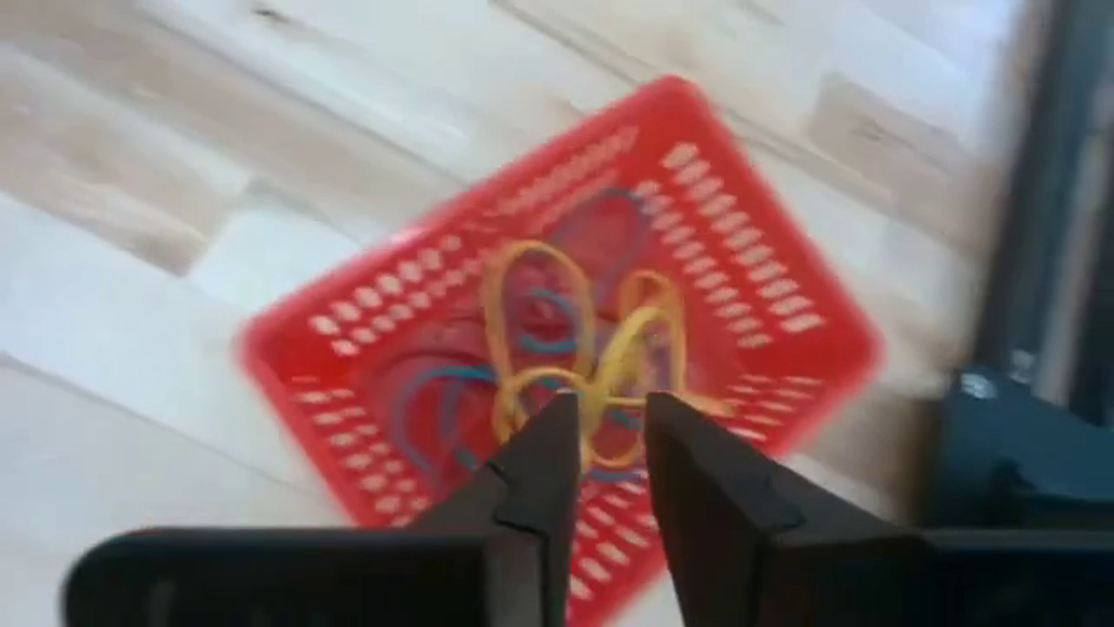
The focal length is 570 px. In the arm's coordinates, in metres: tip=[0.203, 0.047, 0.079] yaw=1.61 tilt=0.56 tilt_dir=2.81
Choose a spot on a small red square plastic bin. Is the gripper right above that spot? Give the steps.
Small red square plastic bin: pixel (639, 192)
Going straight down, the gripper lands at: (526, 410)
Offset right in the picture ≈ 0.042 m
Offset up in the picture ≈ 0.084 m
Picture right, in the arm's axes = (cos(yaw), sin(yaw)) = (cos(1.61), sin(1.61)) = (-0.039, 0.999)
Picture up, in the arm's axes = (-sin(yaw), cos(yaw)) = (-0.999, -0.039)
Move = offset right × picture right + offset up × picture up = 0.042 × (-0.039, 0.999) + 0.084 × (-0.999, -0.039) = (-0.086, 0.039) m
Goal = tip + move = (0.203, 0.047) + (-0.086, 0.039) = (0.117, 0.086) m
Length of the move = √((-0.086)² + 0.039²) = 0.094 m
Lined up (within 0.02 m)? 0.094 ≥ 0.02, so no
